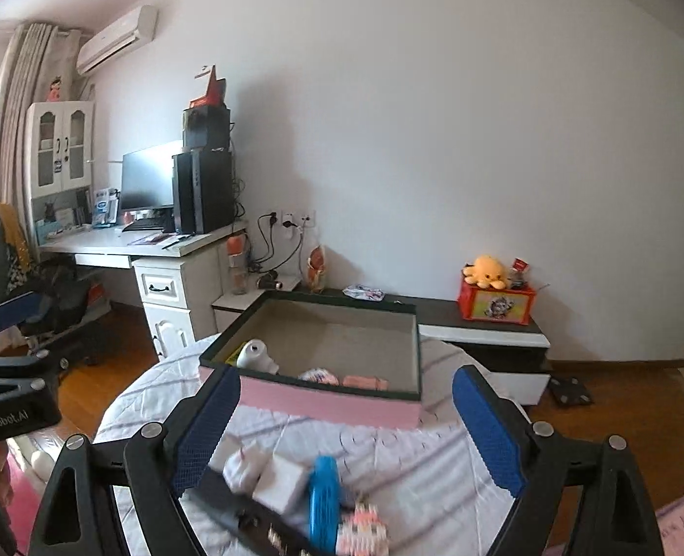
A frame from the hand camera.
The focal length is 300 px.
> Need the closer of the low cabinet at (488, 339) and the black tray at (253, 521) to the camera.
Should be the black tray.
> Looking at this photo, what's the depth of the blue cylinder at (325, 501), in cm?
20.7 centimetres from the camera.
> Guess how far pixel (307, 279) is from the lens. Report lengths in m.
Estimated at 1.501 metres.
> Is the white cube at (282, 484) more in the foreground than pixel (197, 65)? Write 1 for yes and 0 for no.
1
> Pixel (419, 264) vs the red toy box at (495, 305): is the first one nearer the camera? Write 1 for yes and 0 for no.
0
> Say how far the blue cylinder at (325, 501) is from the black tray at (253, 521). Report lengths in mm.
It's about 67 millimetres.
